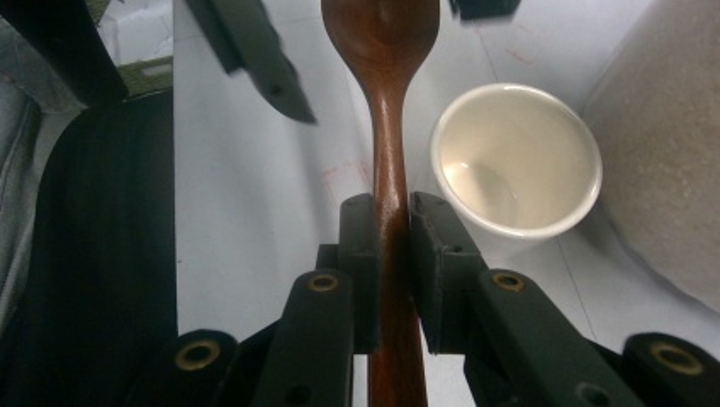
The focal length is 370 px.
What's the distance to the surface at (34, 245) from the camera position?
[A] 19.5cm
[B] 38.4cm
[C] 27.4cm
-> [C] 27.4cm
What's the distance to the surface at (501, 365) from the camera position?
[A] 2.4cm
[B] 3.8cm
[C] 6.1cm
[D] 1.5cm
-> [C] 6.1cm
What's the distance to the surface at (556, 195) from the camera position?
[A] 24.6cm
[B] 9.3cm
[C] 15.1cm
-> [C] 15.1cm
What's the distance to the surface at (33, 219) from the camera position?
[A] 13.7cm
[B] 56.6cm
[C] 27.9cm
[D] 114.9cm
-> [C] 27.9cm
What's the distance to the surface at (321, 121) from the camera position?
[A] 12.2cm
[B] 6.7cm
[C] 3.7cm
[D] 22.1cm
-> [D] 22.1cm
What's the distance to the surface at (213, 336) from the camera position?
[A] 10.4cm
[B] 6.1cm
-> [B] 6.1cm
